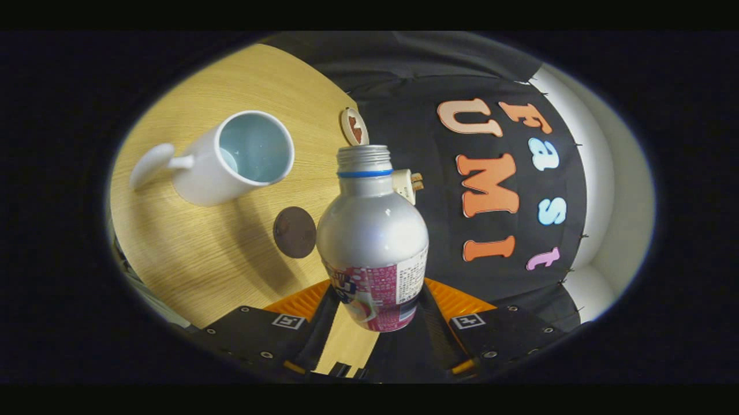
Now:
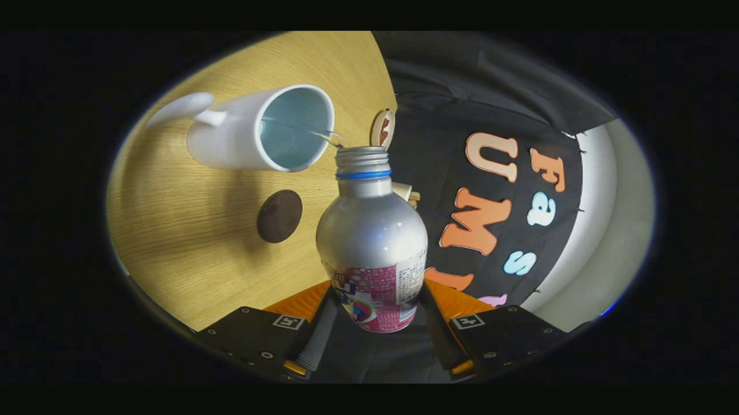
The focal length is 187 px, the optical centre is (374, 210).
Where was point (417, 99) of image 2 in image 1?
[370, 90]
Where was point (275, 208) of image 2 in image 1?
[286, 227]
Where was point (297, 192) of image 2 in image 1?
[300, 207]
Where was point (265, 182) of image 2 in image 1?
[265, 206]
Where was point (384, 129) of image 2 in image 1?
[355, 126]
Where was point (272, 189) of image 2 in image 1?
[276, 210]
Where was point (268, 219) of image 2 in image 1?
[284, 237]
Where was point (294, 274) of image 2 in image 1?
hidden
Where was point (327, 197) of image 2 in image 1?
[330, 202]
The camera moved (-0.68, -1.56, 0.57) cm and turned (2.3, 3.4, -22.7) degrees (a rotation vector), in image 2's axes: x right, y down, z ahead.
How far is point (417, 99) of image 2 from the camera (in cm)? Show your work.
Same point in image 1: (370, 90)
Lens distortion: too large to triangulate
Estimated depth ≈ 81.9 cm
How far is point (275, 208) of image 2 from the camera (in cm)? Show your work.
Same point in image 1: (286, 227)
Lens distortion: too large to triangulate
Estimated depth ≈ 26.6 cm
